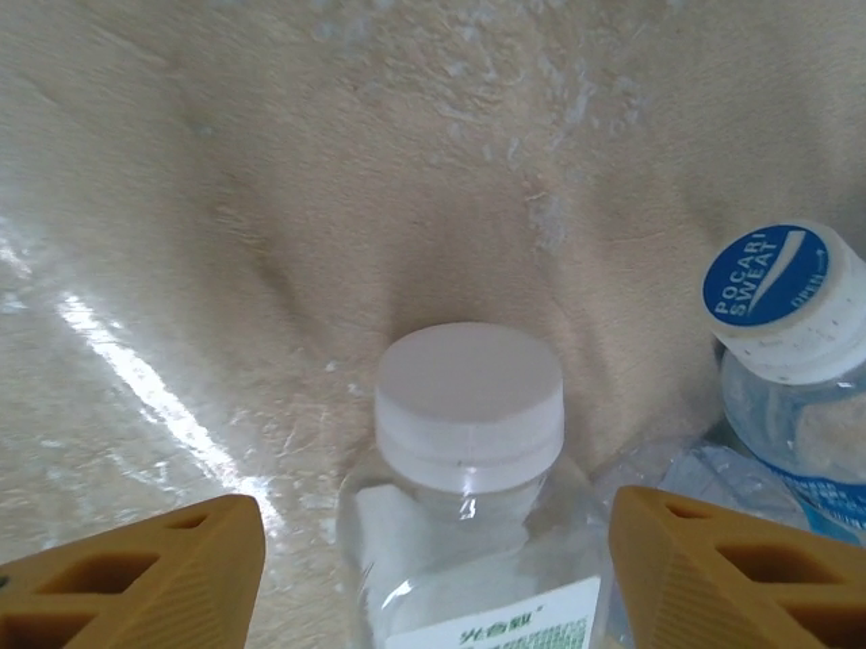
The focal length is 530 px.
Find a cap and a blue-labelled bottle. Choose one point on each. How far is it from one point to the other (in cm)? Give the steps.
Cap: at (470, 413), depth ≈ 9.7 cm
Blue-labelled bottle: at (786, 287), depth ≈ 10.3 cm
Offset in the image plane ≈ 6.7 cm
Depth offset = 10.3 − 9.7 = 0.6 cm
Total distance = √(offset in the image plane² + depth offset²) = √(6.7² + 0.6²) = 6.7 cm
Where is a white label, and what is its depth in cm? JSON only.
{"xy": [551, 621], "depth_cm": 12.3}
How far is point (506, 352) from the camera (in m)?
0.111
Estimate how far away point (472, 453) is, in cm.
9.6
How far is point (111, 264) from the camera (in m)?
0.106
